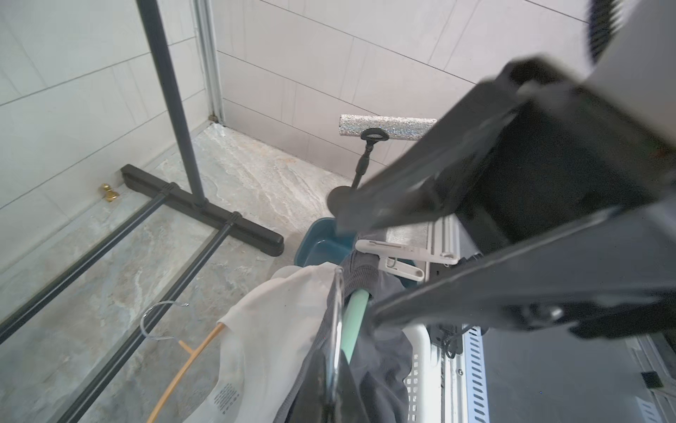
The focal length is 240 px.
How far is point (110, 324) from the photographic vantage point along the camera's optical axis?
0.373 metres

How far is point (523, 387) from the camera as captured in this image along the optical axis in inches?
18.05

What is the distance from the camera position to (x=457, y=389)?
0.432m

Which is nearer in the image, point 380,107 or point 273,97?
point 380,107

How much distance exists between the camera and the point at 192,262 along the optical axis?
0.458 meters

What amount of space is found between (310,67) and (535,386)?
0.812 m

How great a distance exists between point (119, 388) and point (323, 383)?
428 millimetres

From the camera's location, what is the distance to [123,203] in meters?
0.501

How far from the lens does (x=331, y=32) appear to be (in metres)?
0.530

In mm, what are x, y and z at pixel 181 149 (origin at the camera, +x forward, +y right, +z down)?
(387, -241, -111)

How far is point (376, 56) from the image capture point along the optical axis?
535 millimetres

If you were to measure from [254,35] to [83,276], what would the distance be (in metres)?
0.592

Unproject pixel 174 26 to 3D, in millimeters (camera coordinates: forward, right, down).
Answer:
(518, -337, -401)

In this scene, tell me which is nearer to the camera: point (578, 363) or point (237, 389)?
point (237, 389)

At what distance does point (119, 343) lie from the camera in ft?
1.189

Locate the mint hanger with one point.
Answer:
(354, 322)

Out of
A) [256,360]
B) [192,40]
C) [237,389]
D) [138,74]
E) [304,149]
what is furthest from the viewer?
[304,149]

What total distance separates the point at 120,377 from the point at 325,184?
536 millimetres
